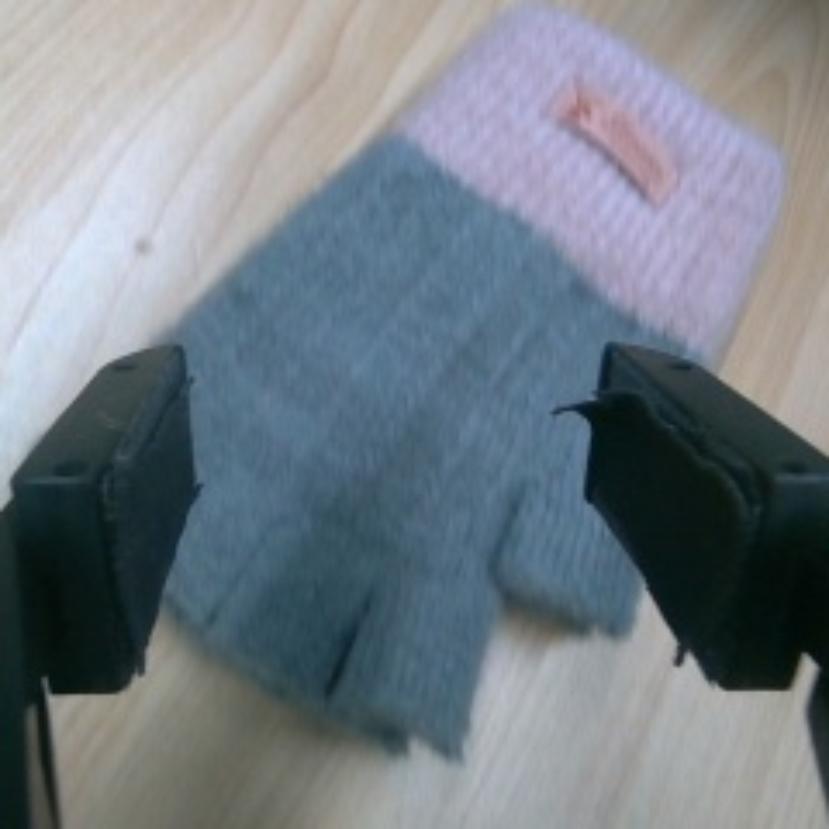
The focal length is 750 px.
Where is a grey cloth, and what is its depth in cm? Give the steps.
Location: (395, 336)
Opposite edges: (202, 302), (612, 635)
Size in the image = √((612 − 202)² + (635 − 302)²) = 528 px
Real size ≈ 11.1 cm
Depth = focal length × real size ÷ size in the image = 750 × 11.1 ÷ 528 = 15.8 cm
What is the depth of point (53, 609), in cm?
7.7
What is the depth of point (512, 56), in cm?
17.2
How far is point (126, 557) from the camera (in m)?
0.078
